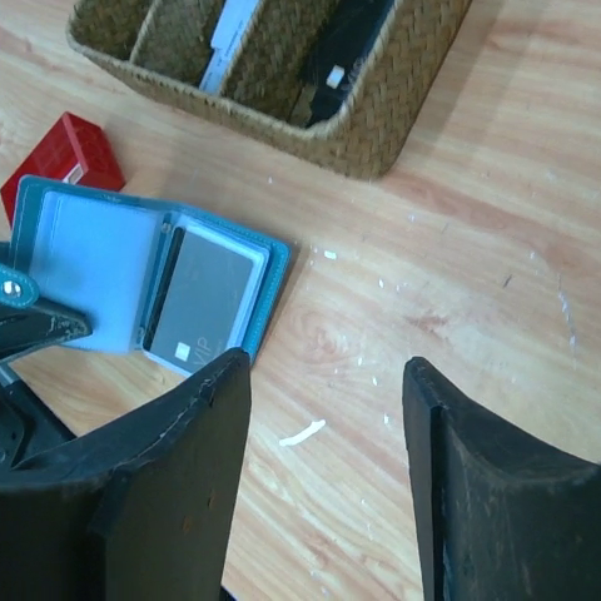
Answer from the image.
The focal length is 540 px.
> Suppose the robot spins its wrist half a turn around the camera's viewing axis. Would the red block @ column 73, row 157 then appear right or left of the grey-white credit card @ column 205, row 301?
right
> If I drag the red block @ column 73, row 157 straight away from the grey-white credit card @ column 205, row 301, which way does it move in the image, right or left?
left
